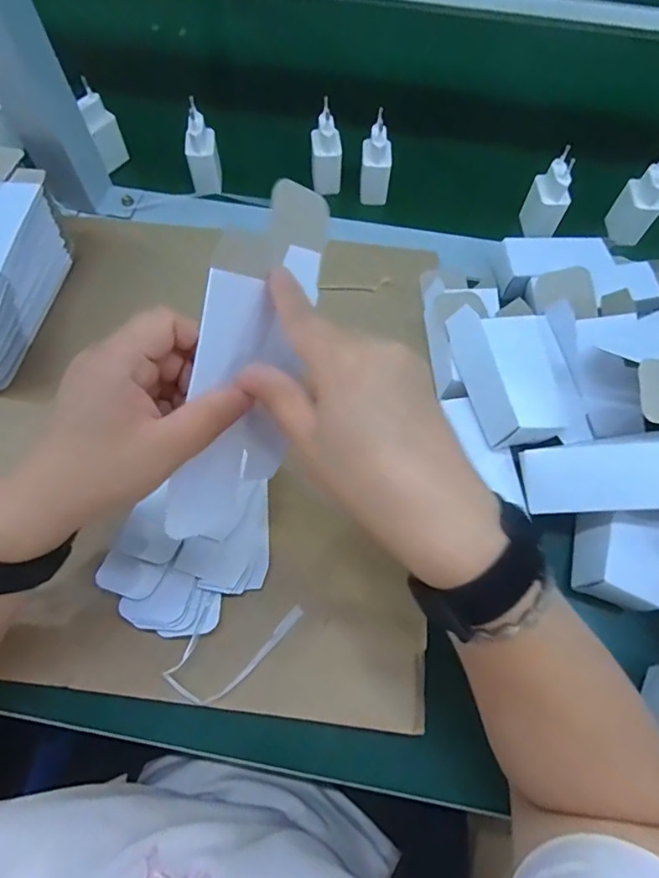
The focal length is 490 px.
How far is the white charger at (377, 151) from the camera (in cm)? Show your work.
Opposite edges: (380, 107), (374, 206)
Physical size: about 9.7 cm
Size in the image = sqrt((380 - 374)^2 + (206 - 107)^2) = 99 px
Distance from the camera = focal length * physical size / size in the image = 490 * 9.7 / 99 = 48.0 cm
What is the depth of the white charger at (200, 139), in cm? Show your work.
Opposite edges: (191, 95), (209, 195)
Physical size: about 10.0 cm
Size in the image = sqrt((209 - 191)^2 + (195 - 95)^2) = 102 px
Distance from the camera = focal length * physical size / size in the image = 490 * 10.0 / 102 = 48.0 cm
